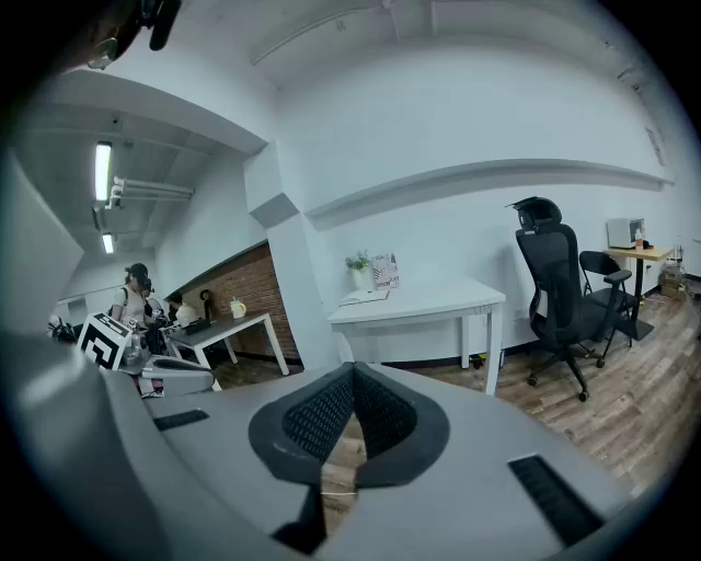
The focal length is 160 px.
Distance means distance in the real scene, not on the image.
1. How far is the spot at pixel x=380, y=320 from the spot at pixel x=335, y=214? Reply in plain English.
The distance of the spot at pixel x=380, y=320 from the spot at pixel x=335, y=214 is about 98.9 cm.
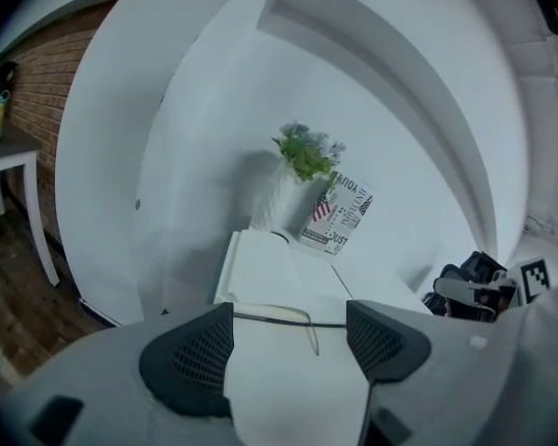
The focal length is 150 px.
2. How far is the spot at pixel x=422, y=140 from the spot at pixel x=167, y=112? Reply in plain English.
The distance of the spot at pixel x=422, y=140 from the spot at pixel x=167, y=112 is about 85.6 cm.
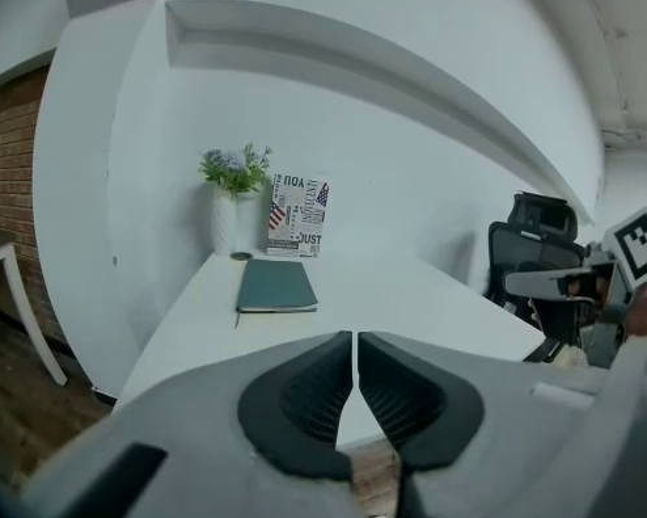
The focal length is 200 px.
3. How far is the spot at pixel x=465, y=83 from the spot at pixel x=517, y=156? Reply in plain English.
The distance of the spot at pixel x=465, y=83 from the spot at pixel x=517, y=156 is about 79.2 cm.
